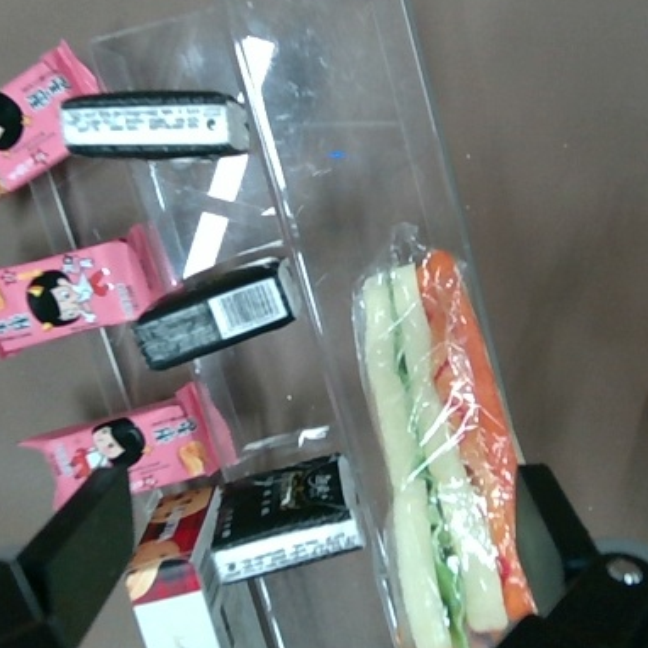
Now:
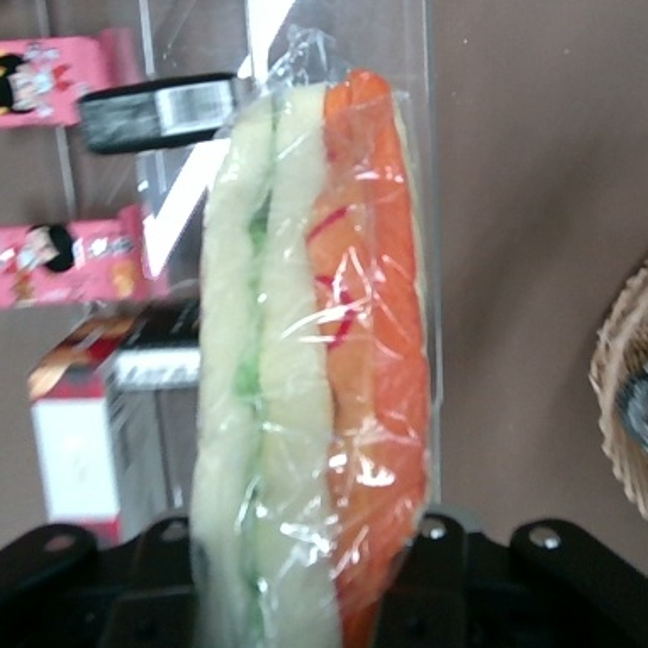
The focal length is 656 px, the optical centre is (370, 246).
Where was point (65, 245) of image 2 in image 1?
[130, 439]
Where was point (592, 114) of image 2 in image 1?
[603, 198]
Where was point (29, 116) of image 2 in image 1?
[74, 325]
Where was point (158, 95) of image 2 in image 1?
[210, 304]
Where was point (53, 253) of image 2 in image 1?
[119, 450]
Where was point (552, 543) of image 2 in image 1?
on the gripper
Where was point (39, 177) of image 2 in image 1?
[86, 366]
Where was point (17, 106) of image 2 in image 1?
[61, 317]
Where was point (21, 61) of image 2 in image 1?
[58, 276]
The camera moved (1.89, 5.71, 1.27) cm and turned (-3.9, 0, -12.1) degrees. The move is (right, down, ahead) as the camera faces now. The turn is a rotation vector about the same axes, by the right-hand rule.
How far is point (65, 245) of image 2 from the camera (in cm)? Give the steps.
In image 1: (130, 439)
Lens distortion: small
Without the rotation = (130, 439) rotated by (3.9, 0, 12.1) degrees = (104, 338)
Parallax in y = 338 - 245 = 93 px
Pixels from centre = 338 - 246 = 92 px
Depth = (focal length * move down - pixels from centre * move ahead) / parallax = (656 * 5.71 - 92 * 1.27) / 93 = (3745.76 - 116.84) / 93 = 3628.92 / 93 = 39.0 cm
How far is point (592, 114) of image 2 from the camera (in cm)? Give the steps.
In image 1: (603, 198)
Lens distortion: small
Without the rotation = (603, 198) rotated by (3.9, 0, 12.1) degrees = (614, 203)
Parallax in y = 203 - 114 = 89 px
Pixels from centre = 203 - 246 = -43 px
Depth = (focal length * move down - pixels from centre * move ahead) / parallax = (656 * 5.71 - (-43) * 1.27) / 89 = (3745.76 - (-54.61)) / 89 = 3800.37 / 89 = 42.7 cm
